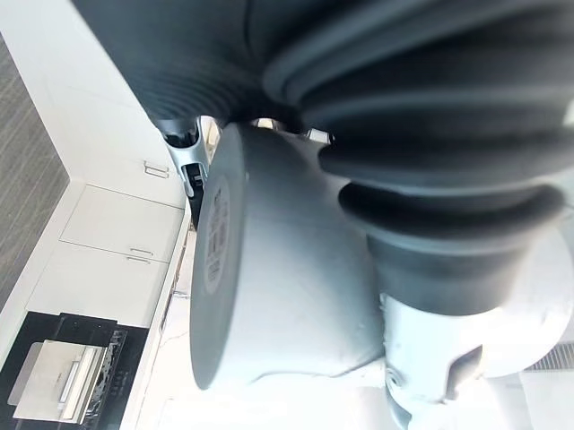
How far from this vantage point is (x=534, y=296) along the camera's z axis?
8.7 centimetres

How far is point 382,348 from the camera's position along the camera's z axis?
79 millimetres

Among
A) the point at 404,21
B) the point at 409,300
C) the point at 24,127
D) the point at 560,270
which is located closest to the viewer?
the point at 404,21

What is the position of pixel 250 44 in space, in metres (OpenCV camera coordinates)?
(-0.009, -0.038, 0.058)

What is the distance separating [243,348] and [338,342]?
0.026 meters

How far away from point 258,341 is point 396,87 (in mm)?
62

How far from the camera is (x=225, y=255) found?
7.5 centimetres

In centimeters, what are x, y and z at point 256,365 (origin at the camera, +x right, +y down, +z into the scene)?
(-1.0, 3.6, 6.8)

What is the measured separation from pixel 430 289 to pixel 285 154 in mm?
51

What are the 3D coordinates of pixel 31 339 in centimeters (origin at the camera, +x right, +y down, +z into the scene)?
(-127.3, 57.4, 129.7)

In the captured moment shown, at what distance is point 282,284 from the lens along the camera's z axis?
6.9cm

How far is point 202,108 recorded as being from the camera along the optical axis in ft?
0.277

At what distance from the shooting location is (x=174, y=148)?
0.117 m

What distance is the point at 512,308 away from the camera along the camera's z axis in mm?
86

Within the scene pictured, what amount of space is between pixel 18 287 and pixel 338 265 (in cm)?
191.0

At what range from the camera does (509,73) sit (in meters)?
0.041

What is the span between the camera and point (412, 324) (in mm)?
67

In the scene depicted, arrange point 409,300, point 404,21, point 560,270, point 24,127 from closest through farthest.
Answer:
point 404,21 → point 409,300 → point 560,270 → point 24,127

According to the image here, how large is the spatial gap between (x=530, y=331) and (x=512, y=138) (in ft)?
0.252

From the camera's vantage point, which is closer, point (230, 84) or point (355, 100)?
point (355, 100)

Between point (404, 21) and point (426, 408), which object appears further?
point (426, 408)

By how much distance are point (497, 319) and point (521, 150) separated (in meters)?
0.045

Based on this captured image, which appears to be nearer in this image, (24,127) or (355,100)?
(355,100)
